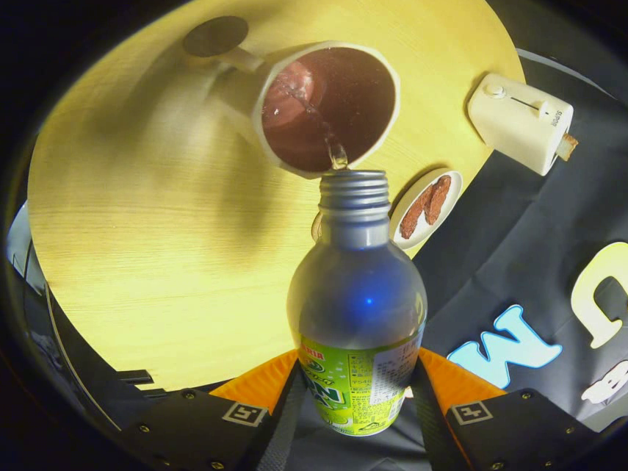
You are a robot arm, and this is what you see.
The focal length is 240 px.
The cream toaster near (520, 122) has a depth from the camera of 23 cm.
The cup near (327, 109) lies at roughly 17 cm from the camera.
Pixel (454, 107) lies at roughly 30 cm from the camera.
As the crow flies, pixel (454, 107) to the cream toaster near (520, 122) is 12 cm.
From the lens, pixel (197, 108) is about 16 cm away.
